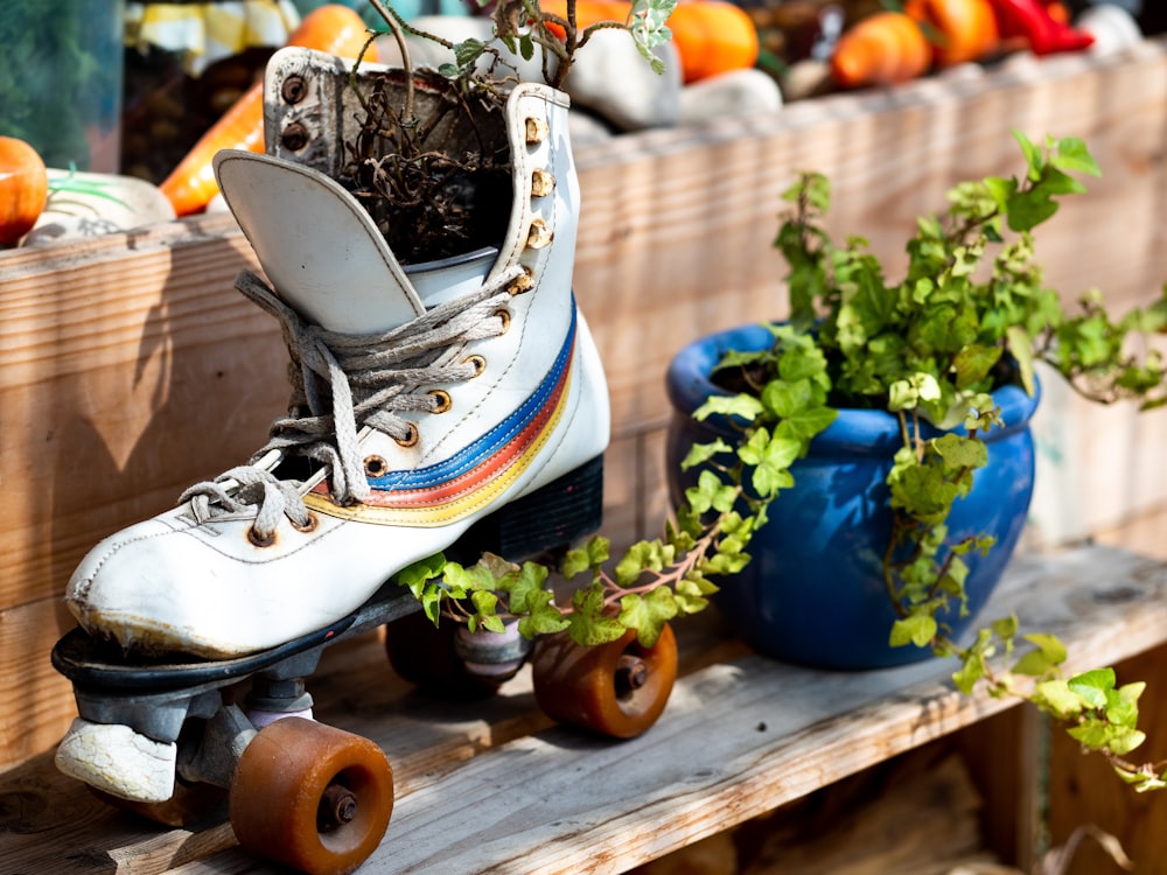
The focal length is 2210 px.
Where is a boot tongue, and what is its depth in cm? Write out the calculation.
Location: (316, 245)
Opposite edges: (221, 152), (398, 324)
Size in pixels = √((398 - 221)² + (324 - 152)²) = 247 px
True size ≈ 10.2 cm
Depth = focal length · true size / size in pixels = 2210 · 10.2 / 247 = 91.3 cm
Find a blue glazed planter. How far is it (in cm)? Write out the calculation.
Location: (845, 522)
Opposite edges: (670, 473), (1003, 567)
Size in pixels = √((1003 - 670)² + (567 - 473)²) = 346 px
True size ≈ 16.7 cm
Depth = focal length · true size / size in pixels = 2210 · 16.7 / 346 = 106.7 cm
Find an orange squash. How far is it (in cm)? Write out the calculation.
Location: (880, 51)
Opposite edges: (831, 65), (927, 40)
Size in pixels = √((927 - 831)² + (65 - 40)²) = 99 px
True size ≈ 6.4 cm
Depth = focal length · true size / size in pixels = 2210 · 6.4 / 99 = 142.9 cm
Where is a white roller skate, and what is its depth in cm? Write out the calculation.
Location: (346, 453)
Opposite edges: (106, 791), (561, 97)
Size in pixels = √((561 - 106)² + (791 - 97)²) = 830 px
True size ≈ 34.8 cm
Depth = focal length · true size / size in pixels = 2210 · 34.8 / 830 = 92.7 cm
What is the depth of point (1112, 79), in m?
1.490
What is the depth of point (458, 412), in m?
0.946
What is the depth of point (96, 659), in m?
0.871
